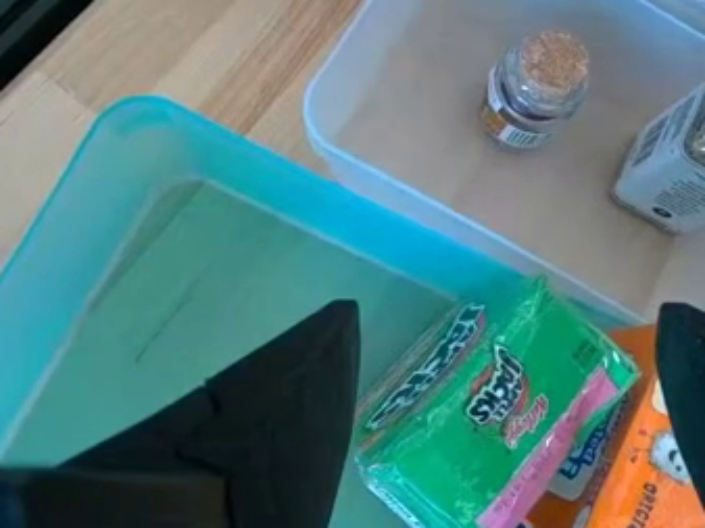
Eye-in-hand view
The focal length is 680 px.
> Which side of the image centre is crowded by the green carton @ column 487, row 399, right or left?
right
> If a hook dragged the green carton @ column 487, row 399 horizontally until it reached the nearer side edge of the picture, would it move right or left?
right
